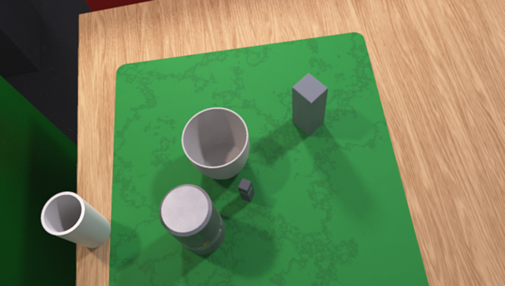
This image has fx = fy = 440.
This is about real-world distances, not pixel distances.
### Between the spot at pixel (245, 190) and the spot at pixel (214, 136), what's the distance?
roughly 12 centimeters

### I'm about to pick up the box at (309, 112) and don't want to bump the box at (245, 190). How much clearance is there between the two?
roughly 13 centimeters

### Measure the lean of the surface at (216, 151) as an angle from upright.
roughly 90 deg

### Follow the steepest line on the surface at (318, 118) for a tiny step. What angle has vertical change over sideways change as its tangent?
roughly 90 deg

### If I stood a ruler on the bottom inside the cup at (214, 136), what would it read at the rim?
roughly 8 centimeters

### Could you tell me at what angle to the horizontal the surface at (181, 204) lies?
roughly 0 deg

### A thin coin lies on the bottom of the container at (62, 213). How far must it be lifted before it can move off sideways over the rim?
roughly 10 centimeters

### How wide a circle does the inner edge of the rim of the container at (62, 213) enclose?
roughly 5 centimeters

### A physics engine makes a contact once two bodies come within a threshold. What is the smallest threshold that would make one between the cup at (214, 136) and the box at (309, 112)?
roughly 8 centimeters

